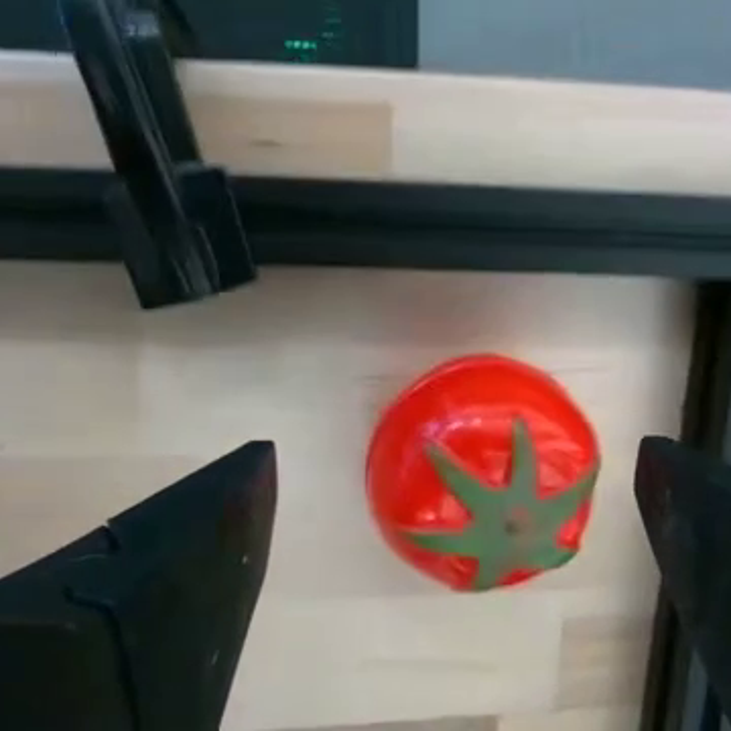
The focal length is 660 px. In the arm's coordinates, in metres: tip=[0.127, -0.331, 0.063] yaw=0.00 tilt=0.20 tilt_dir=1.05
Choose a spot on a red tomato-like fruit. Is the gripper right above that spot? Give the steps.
Red tomato-like fruit: at (484, 449)
Going straight down, the gripper lands at: (444, 421)
Offset right in the picture ≈ 0.008 m
Offset up in the picture ≈ -0.006 m
Picture right, in the arm's axes = (cos(yaw), sin(yaw)) = (cos(0.00), sin(0.00)) = (1.000, 0.000)
Picture up, in the arm's axes = (-sin(yaw), cos(yaw)) = (0.000, 1.000)
Move = offset right * picture right + offset up * picture up = 0.008 * (1.000, 0.000) + (-0.006) * (0.000, 1.000) = (0.008, -0.006) m
Goal = tip + move = (0.127, -0.331) + (0.008, -0.006) = (0.135, -0.337) m
Distance to move = sqrt(0.008^2 + (-0.006)^2) = 0.010 m
Lined up (within 0.02 m)? 0.010 < 0.02, so yes
